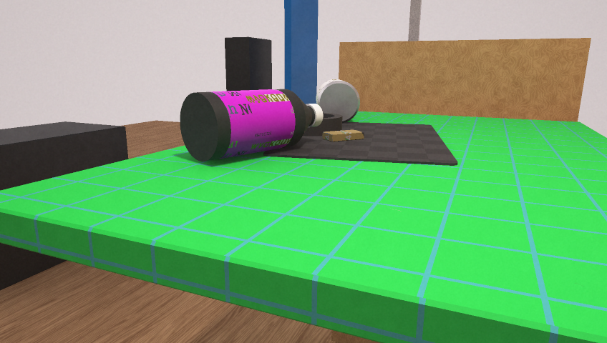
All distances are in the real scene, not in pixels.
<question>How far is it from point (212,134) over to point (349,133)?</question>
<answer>22 centimetres</answer>
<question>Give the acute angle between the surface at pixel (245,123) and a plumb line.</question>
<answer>8 degrees</answer>
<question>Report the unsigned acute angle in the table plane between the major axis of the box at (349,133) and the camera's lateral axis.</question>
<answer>28 degrees</answer>
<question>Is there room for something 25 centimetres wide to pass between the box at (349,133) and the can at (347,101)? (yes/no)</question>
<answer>no</answer>
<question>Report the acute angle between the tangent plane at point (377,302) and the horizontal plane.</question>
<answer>90 degrees</answer>
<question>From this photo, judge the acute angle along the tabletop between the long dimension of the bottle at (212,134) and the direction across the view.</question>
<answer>46 degrees</answer>
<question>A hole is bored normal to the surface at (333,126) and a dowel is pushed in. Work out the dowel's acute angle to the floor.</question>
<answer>0 degrees</answer>
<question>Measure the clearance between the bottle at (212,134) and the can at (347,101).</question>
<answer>18 centimetres</answer>
